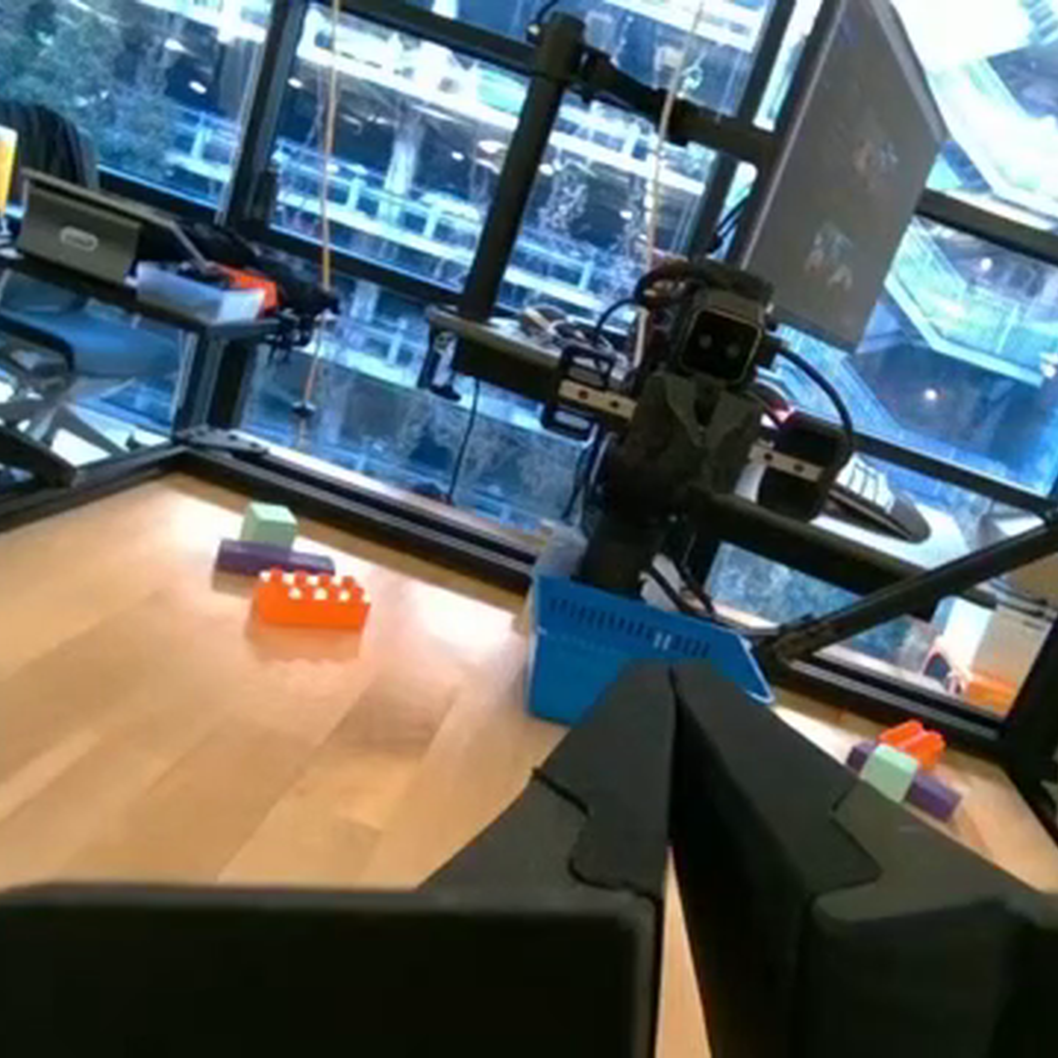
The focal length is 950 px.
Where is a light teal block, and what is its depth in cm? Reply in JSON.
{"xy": [265, 518], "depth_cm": 65.6}
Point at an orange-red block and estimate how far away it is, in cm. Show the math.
Pixel: (307, 601)
Edge pixels: (257, 596), (368, 605)
Apparent size = sqrt((368 - 257)^2 + (605 - 596)^2) = 111 px
Real size: about 6.7 cm
Depth = focal length * real size / apparent size = 950 * 6.7 / 111 = 57.3 cm
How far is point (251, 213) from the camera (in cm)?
343.2
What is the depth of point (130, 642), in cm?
49.6
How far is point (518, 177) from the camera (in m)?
1.239
